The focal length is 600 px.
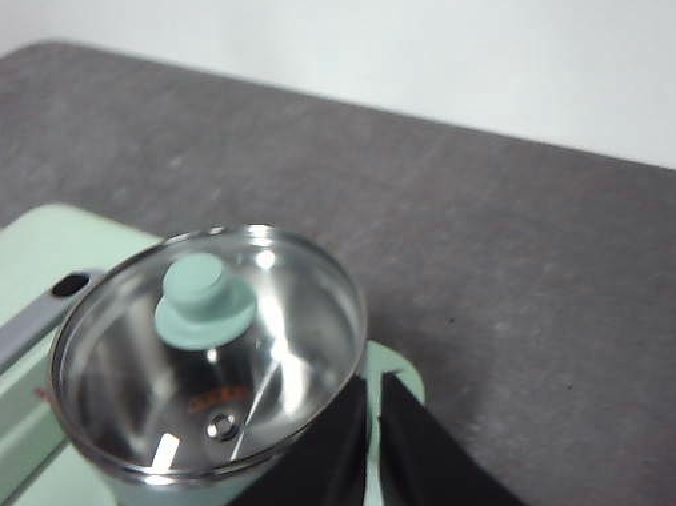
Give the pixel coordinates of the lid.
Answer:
(210, 350)

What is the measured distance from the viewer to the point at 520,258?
53.9 centimetres

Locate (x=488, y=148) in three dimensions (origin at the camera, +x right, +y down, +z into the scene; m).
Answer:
(0.172, -0.120, 0.677)

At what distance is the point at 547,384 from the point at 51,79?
0.79 m

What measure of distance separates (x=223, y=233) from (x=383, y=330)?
0.597ft

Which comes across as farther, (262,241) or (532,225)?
(532,225)

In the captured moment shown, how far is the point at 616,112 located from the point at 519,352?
31.0 centimetres

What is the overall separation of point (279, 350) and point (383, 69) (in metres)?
0.47

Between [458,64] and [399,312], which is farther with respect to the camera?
[458,64]

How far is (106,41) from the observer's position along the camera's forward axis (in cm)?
93.9

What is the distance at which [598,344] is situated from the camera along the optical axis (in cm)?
46.3

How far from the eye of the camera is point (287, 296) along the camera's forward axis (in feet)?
1.18

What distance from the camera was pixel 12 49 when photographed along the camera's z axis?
3.504ft

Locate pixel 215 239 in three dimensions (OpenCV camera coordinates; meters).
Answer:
(-0.073, -0.008, 0.362)

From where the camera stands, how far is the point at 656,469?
1.265 ft

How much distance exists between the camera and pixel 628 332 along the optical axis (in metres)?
0.47

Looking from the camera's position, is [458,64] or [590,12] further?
[458,64]

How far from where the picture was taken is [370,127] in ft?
2.39
